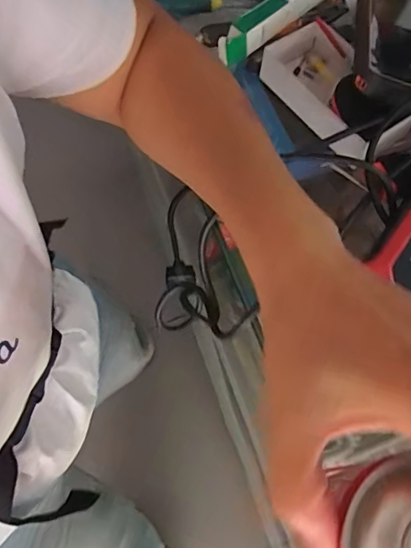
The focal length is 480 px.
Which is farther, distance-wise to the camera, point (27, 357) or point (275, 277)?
point (27, 357)

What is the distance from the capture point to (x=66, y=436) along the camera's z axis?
1.421ft

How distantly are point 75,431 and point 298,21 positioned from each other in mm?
508

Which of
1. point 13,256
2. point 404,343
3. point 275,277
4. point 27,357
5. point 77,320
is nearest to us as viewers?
point 404,343

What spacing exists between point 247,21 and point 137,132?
29.9 centimetres

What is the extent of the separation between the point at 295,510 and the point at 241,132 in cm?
17.4

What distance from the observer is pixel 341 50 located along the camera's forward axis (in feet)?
1.703

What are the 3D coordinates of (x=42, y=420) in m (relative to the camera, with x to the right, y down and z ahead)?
(-0.131, 0.117, 0.407)

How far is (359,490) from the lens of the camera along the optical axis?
0.174 metres

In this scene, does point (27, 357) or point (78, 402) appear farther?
point (78, 402)

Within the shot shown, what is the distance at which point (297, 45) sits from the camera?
54.4 cm

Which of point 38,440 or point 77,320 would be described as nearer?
point 38,440

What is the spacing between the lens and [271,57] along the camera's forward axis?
19.64 inches

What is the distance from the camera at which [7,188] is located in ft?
0.768

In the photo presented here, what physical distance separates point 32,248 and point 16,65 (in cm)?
9.3

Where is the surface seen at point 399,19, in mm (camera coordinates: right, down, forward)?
(268, -351, 619)

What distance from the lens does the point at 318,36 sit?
1.727ft

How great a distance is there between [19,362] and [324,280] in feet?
0.564

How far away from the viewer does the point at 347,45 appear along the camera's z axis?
1.680 feet

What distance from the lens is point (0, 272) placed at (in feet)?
0.777

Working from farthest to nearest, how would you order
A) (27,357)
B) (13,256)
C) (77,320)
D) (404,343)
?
1. (77,320)
2. (27,357)
3. (13,256)
4. (404,343)

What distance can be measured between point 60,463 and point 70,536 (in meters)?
0.193

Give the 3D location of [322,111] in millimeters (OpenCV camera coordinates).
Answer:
(123, -171, 486)
